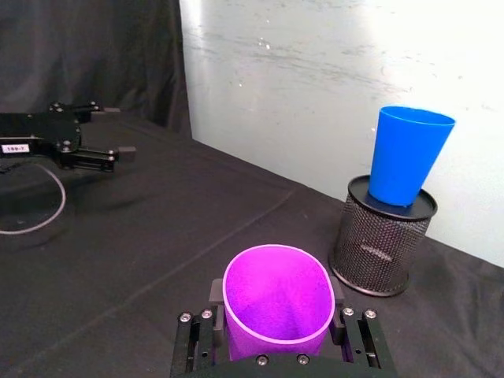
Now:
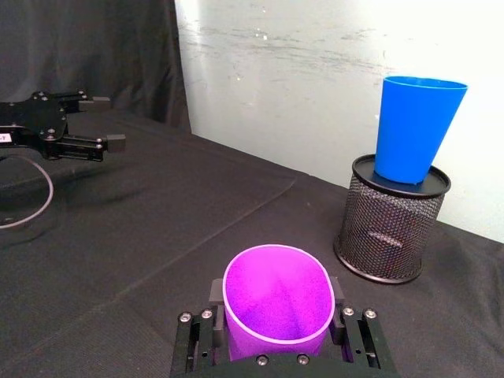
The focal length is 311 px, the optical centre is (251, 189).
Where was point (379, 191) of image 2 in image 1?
[372, 213]
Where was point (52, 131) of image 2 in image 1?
[67, 142]
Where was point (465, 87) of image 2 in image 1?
[453, 122]
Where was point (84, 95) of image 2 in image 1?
[96, 106]
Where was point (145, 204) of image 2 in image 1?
[150, 211]
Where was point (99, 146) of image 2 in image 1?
[111, 158]
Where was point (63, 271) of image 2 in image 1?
[75, 275]
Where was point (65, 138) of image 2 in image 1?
[80, 150]
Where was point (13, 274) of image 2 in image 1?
[29, 277]
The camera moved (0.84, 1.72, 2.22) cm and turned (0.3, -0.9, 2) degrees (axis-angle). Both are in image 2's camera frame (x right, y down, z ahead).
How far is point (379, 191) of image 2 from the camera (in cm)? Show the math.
Same point in image 1: (372, 213)
Lens distortion: small
Corrected for the turn = (372, 213) rotated by (-0.3, 0.9, -2) degrees = (379, 210)
Parallax in y = 210 - 191 = 19 px
Pixels from centre = 210 - 189 = 21 px
Depth = (focal length * move down - pixels from centre * move ahead) / parallax = (311 * 1.72 - 21 * 2.22) / 19 = (534.92 - 46.62) / 19 = 488.3 / 19 = 25.7 cm
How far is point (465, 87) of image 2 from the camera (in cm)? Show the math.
Same point in image 1: (453, 122)
Lens distortion: small
Corrected for the turn = (453, 122) rotated by (-0.3, 0.9, -2) degrees = (457, 116)
Parallax in y = 116 - 87 = 29 px
Pixels from centre = 116 - 189 = -73 px
Depth = (focal length * move down - pixels from centre * move ahead) / parallax = (311 * 1.72 - (-73) * 2.22) / 29 = (534.92 - (-162.06)) / 29 = 696.98 / 29 = 24.0 cm
